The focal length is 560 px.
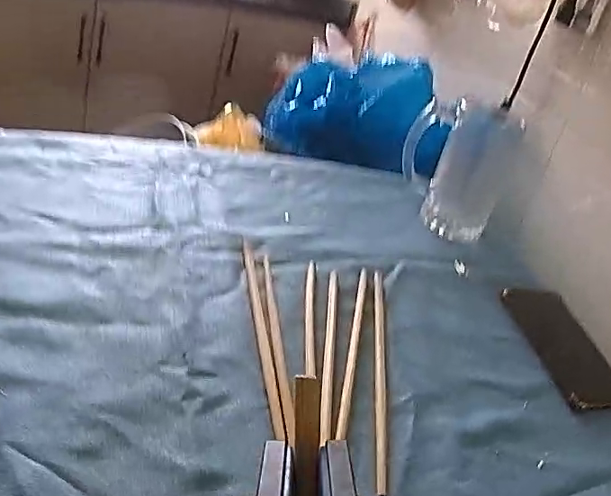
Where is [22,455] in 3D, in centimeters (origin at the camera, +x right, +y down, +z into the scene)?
(-15.6, 10.9, 25.8)

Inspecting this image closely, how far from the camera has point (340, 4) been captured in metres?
1.54

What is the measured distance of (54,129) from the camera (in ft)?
4.83

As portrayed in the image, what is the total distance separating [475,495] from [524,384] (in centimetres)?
14.2

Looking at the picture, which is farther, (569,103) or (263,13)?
(263,13)

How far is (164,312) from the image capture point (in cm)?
39.0

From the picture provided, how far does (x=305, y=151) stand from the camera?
92.2 cm

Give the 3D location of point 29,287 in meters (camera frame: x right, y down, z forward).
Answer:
(-0.204, 0.025, 0.372)

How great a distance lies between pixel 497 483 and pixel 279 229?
1.003 feet

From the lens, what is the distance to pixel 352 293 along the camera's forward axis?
472mm

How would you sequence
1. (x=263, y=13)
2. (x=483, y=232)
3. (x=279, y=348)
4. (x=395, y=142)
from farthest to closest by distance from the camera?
(x=263, y=13), (x=395, y=142), (x=483, y=232), (x=279, y=348)

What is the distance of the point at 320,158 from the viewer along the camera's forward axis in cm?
91.5

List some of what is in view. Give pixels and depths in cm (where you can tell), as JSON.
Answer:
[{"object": "black phone", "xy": [565, 347], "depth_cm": 47.9}, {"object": "blue bag", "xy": [358, 109], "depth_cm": 87.3}, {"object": "blue cloth", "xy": [97, 289], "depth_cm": 39.3}, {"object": "glass mug", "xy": [471, 181]}]

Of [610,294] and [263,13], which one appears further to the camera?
[263,13]

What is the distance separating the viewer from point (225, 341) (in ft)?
1.26

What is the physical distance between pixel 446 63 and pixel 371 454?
0.89 meters

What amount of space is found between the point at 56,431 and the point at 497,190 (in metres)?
0.52

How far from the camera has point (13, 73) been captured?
1.34m
